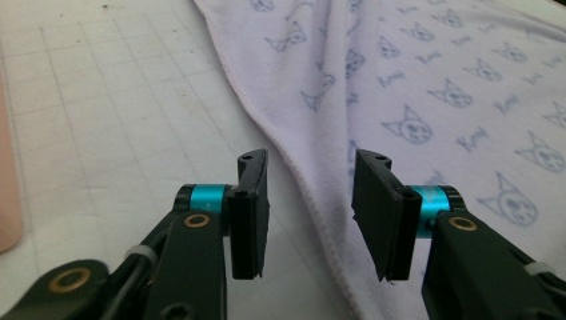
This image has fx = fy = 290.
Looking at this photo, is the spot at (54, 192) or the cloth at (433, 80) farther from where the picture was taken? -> the cloth at (433, 80)
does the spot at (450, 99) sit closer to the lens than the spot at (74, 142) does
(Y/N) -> N
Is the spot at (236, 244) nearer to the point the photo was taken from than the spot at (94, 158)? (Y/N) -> Y
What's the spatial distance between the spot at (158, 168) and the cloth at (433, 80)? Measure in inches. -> approx. 7.2 in
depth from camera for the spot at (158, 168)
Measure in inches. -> approx. 4.9 in
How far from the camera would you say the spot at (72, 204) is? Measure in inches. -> approx. 4.3 in
